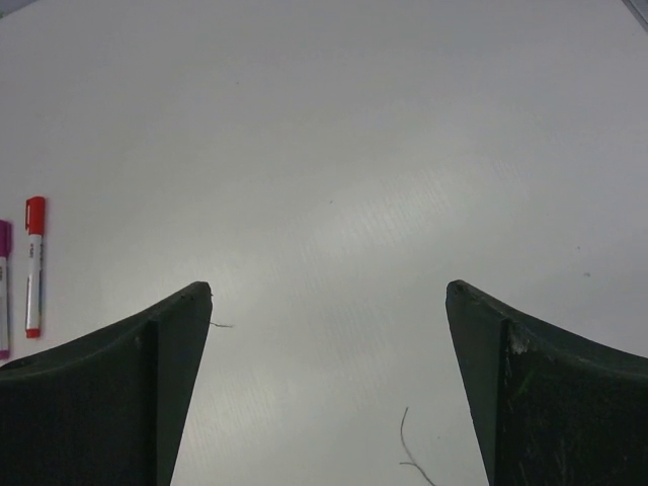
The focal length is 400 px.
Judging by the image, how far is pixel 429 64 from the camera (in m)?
0.353

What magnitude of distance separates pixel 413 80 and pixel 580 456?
33.8 centimetres

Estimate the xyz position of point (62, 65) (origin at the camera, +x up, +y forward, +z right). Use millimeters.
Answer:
(208, 446, -305)

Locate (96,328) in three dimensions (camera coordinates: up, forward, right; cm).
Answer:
(-7.1, 35.0, -20.8)

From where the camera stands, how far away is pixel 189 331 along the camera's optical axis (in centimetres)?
12.7

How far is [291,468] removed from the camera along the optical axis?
0.288 meters

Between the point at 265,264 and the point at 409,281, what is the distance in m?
0.119

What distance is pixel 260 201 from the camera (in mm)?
350

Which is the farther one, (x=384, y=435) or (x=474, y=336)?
(x=384, y=435)

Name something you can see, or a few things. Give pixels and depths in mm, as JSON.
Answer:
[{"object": "red pen", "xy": [33, 265], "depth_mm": 378}, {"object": "thin stray fibre", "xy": [407, 452], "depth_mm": 277}]

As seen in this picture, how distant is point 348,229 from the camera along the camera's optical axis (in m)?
0.328

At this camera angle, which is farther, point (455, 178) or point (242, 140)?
point (242, 140)

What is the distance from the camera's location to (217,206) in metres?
0.358

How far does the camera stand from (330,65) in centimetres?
37.3

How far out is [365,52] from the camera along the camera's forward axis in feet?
1.213

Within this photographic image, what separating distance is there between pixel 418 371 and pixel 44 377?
260 millimetres

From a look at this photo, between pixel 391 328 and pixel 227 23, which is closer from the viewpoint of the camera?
pixel 391 328

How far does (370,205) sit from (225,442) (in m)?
0.218
